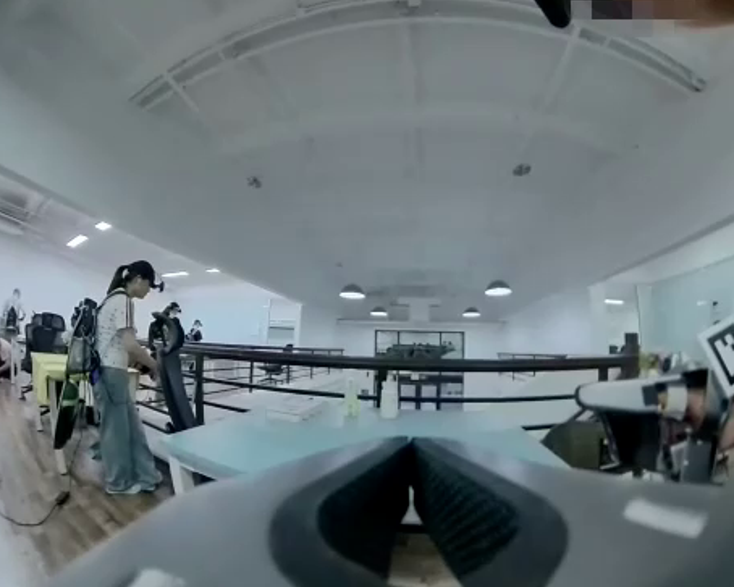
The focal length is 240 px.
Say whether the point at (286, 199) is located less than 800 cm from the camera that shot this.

Yep

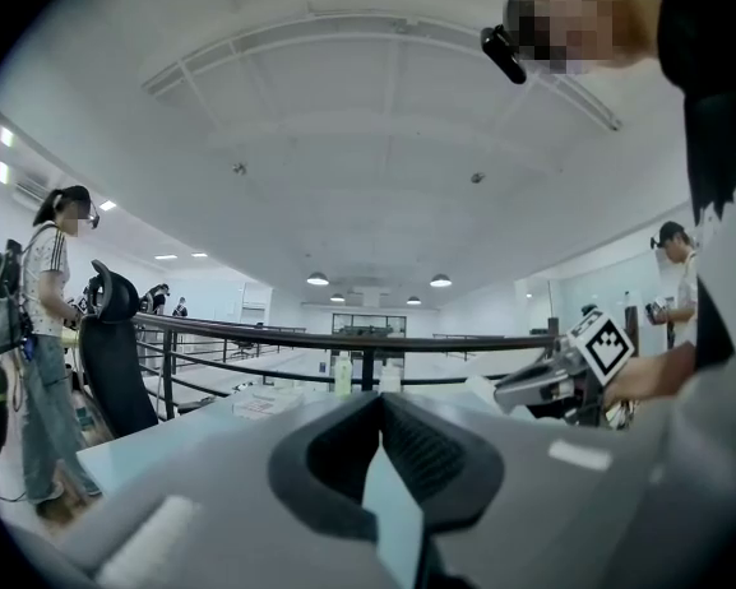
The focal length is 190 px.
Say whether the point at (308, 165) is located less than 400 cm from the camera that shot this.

Yep

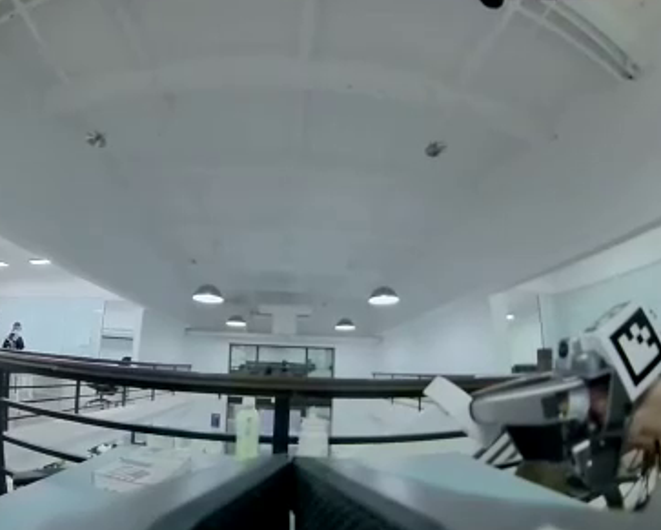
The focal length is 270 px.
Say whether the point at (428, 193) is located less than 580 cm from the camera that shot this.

Yep

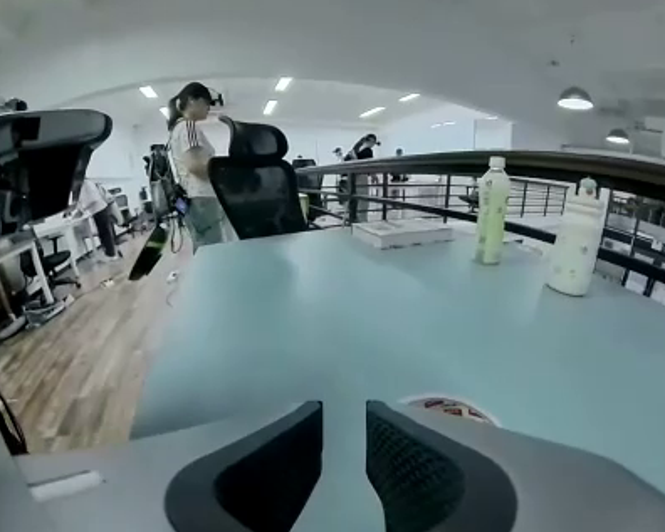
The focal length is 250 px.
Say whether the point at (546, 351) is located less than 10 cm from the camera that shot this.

Nope

